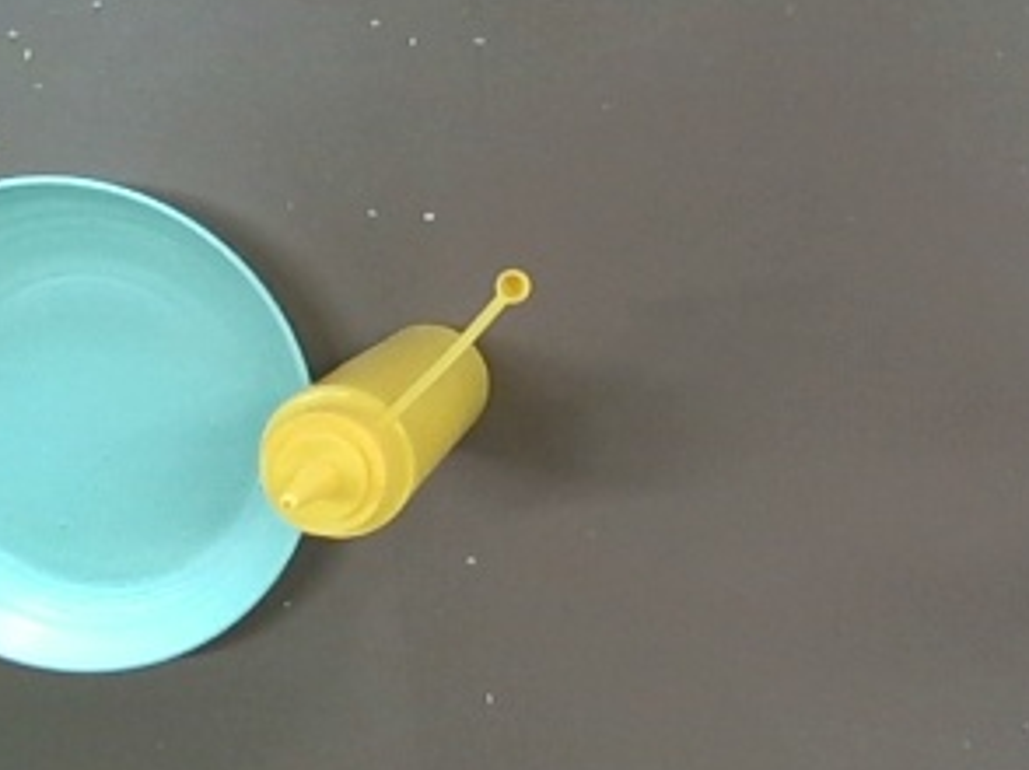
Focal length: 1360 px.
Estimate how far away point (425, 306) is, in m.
0.54
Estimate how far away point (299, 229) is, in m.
0.54
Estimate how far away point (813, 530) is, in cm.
55.6
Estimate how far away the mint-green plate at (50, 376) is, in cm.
55.1
